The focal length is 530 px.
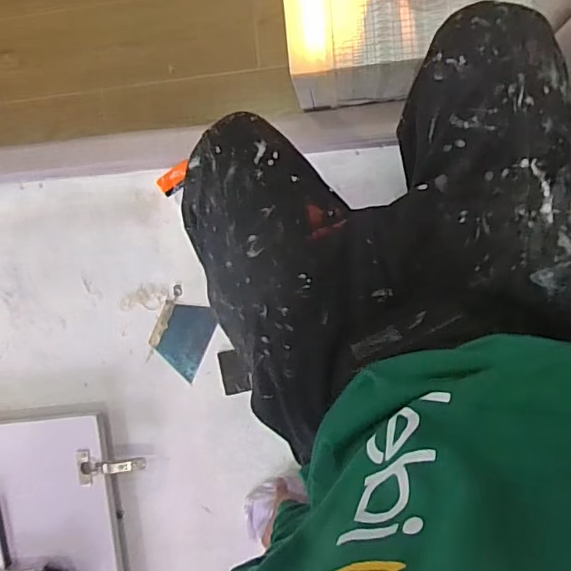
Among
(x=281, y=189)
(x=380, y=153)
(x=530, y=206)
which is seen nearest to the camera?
(x=530, y=206)

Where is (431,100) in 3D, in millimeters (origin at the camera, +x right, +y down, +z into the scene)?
(149, -188, 533)

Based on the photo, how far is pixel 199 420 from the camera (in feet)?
3.049

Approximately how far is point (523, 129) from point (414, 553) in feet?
1.239

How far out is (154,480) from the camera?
0.943 m

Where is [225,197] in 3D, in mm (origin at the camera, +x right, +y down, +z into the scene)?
(-70, -101, 607)

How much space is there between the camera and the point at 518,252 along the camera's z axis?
496 mm

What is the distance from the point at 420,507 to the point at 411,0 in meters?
0.596

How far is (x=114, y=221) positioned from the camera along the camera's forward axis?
3.047ft

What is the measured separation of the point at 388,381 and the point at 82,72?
1.191 metres

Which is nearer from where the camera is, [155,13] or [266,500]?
[266,500]

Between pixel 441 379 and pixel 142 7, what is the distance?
4.017 ft

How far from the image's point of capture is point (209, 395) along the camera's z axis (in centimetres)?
92.3

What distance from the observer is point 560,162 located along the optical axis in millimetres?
479

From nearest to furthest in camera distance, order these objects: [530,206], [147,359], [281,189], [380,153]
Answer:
[530,206] → [281,189] → [380,153] → [147,359]

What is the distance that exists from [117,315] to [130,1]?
81.5 centimetres

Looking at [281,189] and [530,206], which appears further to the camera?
[281,189]

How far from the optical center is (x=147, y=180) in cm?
91.8

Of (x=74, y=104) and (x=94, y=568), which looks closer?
(x=94, y=568)

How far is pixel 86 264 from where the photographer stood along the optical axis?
934mm

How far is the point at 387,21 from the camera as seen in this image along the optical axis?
659mm

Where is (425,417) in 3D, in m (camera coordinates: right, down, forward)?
(0.107, 0.102, 0.404)

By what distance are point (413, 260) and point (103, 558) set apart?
762mm
